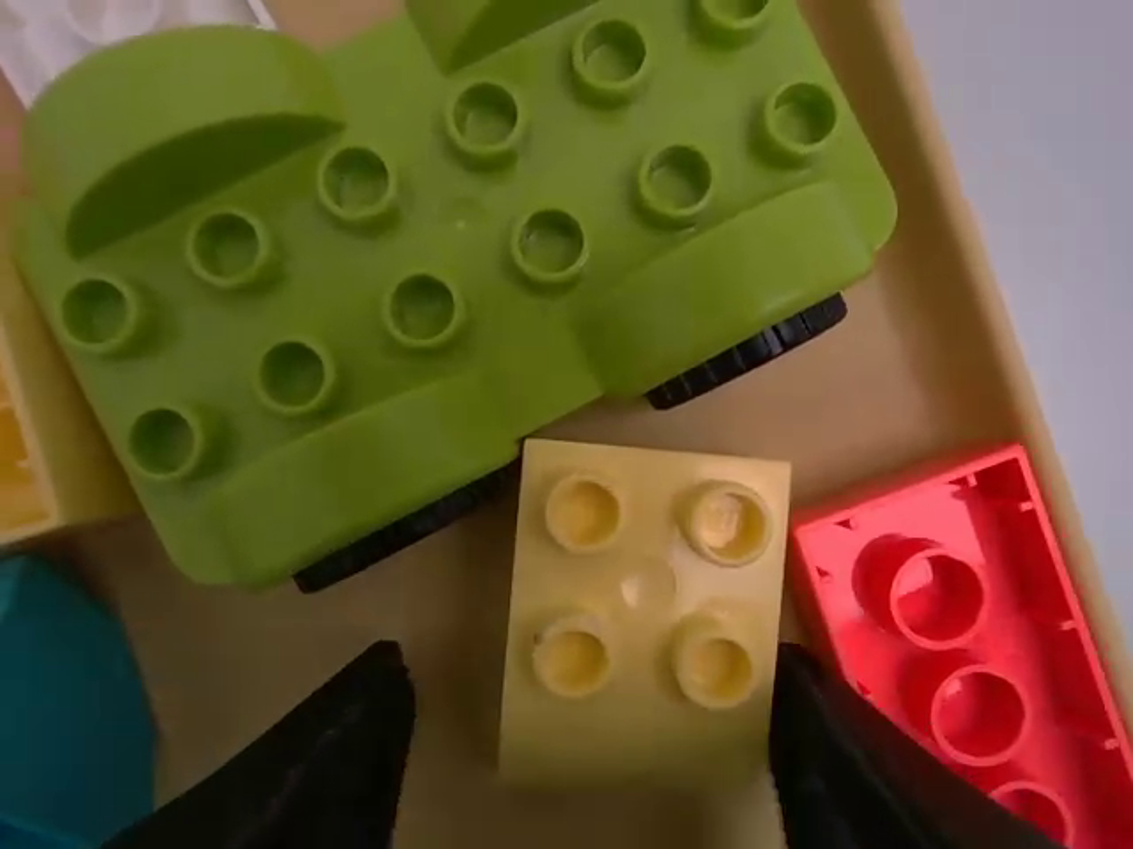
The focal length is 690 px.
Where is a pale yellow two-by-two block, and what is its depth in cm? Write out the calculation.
Position in the image: (650, 600)
Opposite edges: (631, 778), (658, 451)
Span in the image = √((658 - 631)² + (778 - 451)²) = 328 px
Real span ≈ 3.9 cm
Depth = focal length × real span / span in the image = 690 × 3.9 / 328 = 8.2 cm
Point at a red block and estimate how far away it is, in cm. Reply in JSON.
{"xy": [974, 639], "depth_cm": 9.0}
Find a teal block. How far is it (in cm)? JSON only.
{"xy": [61, 710], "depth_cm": 8.5}
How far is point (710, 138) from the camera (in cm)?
8.0
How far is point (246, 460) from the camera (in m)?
0.08
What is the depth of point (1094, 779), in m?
0.09
